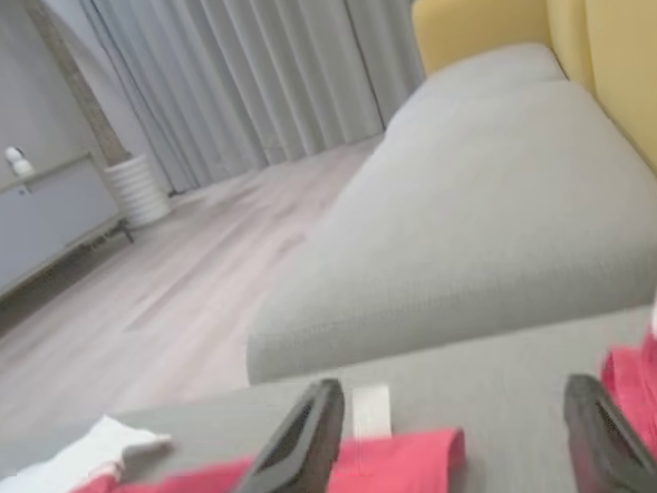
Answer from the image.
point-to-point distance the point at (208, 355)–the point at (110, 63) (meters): 3.16
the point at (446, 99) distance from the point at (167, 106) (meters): 2.90
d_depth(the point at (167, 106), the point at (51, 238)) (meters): 1.34
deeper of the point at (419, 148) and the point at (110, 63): point at (110, 63)
